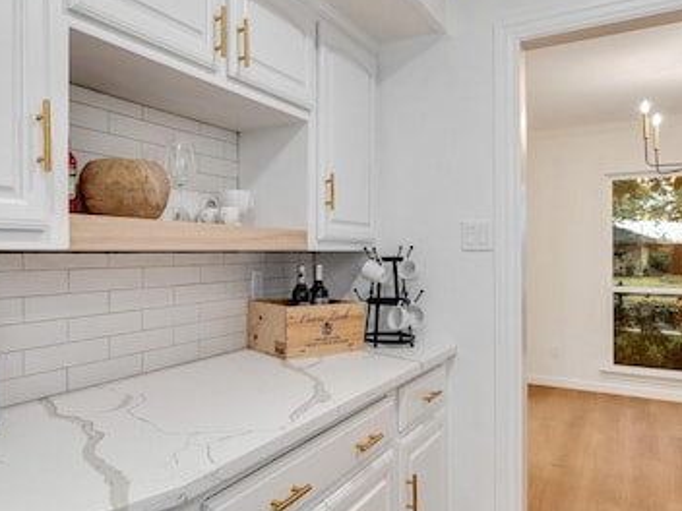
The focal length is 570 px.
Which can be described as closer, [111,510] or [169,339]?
[111,510]

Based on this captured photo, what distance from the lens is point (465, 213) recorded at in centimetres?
221

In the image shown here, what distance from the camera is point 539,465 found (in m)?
3.53

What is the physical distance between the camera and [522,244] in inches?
84.4

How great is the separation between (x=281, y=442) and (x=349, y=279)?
1.31 metres

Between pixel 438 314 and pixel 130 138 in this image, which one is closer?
pixel 130 138

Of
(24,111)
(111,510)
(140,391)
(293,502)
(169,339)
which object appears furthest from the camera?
(169,339)

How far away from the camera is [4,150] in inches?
37.7

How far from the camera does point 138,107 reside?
64.2 inches

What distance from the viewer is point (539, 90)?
4141 millimetres

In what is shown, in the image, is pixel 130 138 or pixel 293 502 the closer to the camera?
pixel 293 502

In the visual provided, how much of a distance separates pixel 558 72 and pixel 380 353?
103 inches

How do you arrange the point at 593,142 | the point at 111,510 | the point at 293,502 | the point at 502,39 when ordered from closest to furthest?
the point at 111,510 → the point at 293,502 → the point at 502,39 → the point at 593,142

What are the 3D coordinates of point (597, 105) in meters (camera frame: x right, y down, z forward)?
(1.95, -1.15, 4.59)

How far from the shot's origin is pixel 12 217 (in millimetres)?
968

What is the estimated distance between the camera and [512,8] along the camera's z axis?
7.09 ft

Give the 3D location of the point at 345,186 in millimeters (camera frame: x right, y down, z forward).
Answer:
(10, -253, 2110)

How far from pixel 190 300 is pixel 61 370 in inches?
20.4

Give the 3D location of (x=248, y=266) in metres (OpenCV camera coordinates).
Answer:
(-0.35, 0.04, 2.11)

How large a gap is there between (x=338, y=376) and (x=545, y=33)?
1.43 m

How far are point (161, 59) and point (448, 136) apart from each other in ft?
4.15

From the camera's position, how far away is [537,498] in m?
3.04

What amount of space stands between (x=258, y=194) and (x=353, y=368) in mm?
699
